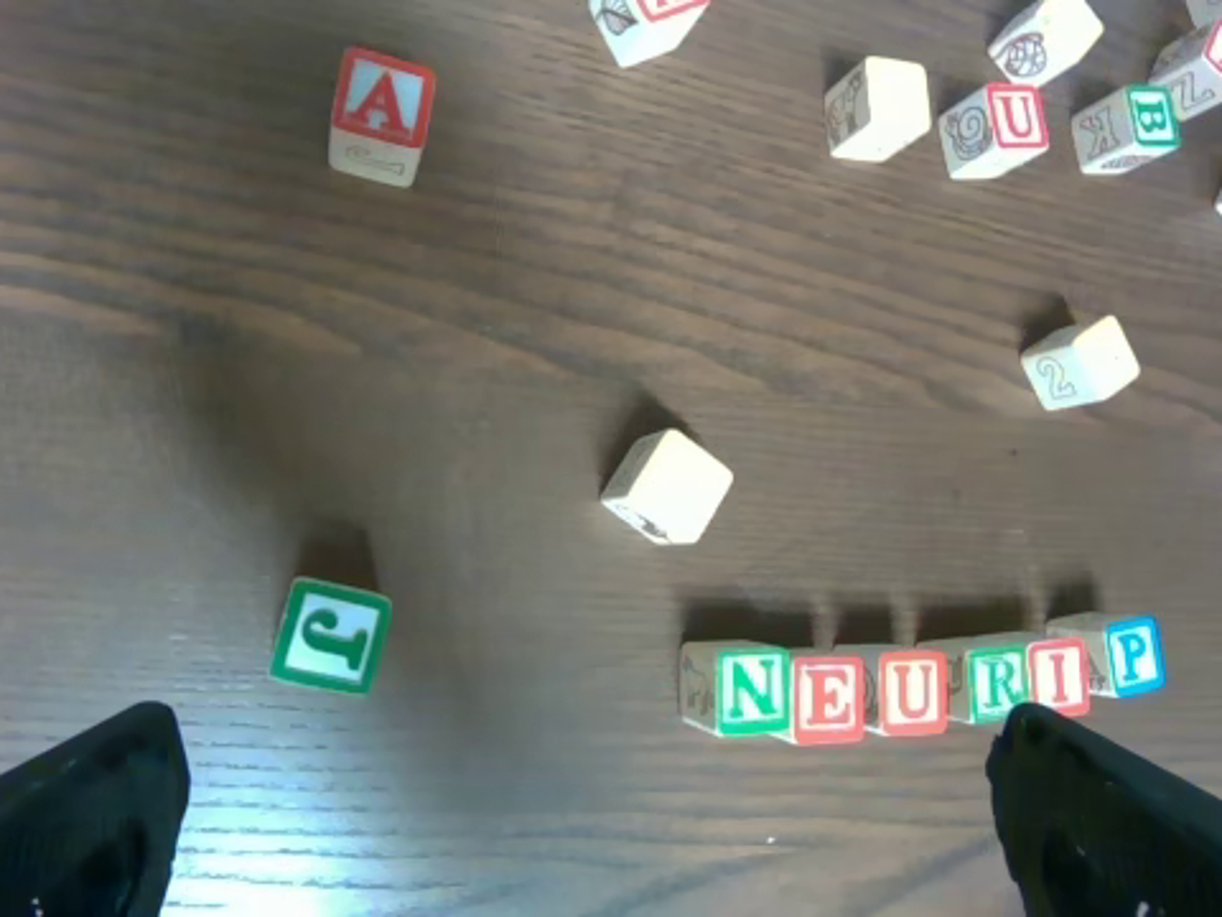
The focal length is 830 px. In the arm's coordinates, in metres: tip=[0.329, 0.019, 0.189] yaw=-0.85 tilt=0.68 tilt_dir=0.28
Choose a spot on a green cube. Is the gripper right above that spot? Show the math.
Green cube: pixel (334, 622)
Spot straight below the gripper: (387, 638)
Offset right in the image ≈ -0.019 m
Offset up in the image ≈ 0.007 m
Image right, in the arm's axes = (cos(yaw), sin(yaw)) = (cos(-0.85), sin(-0.85)) = (0.660, -0.751)
Image up, in the arm's axes = (-sin(yaw), cos(yaw)) = (0.751, 0.660)
Move = offset right · image right + offset up · image up = -0.019 · (0.660, -0.751) + 0.007 · (0.751, 0.660) = (-0.007, 0.019) m
Goal = tip + move = (0.329, 0.019) + (-0.007, 0.019) = (0.322, 0.038) m
Length of the move = √((-0.007)² + 0.019²) = 0.02025 m
Lined up (within 0.02 m)? 0.02025 ≥ 0.02, so no
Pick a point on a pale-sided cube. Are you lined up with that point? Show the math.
Pale-sided cube: pixel (877, 103)
Spot straight below the gripper: (387, 638)
Offset right in the image ≈ 0.180 m
Offset up in the image ≈ 0.213 m
Image right, in the arm's axes = (cos(yaw), sin(yaw)) = (cos(-0.85), sin(-0.85)) = (0.660, -0.751)
Image up, in the arm's axes = (-sin(yaw), cos(yaw)) = (0.751, 0.660)
Move = offset right · image right + offset up · image up = 0.180 · (0.660, -0.751) + 0.213 · (0.751, 0.660) = (0.279, 0.005) m
Goal = tip + move = (0.329, 0.019) + (0.279, 0.005) = (0.608, 0.024) m
Length of the move = √(0.279² + 0.005²) = 0.279 m
Lined up (within 0.02 m)? 0.279 ≥ 0.02, so no
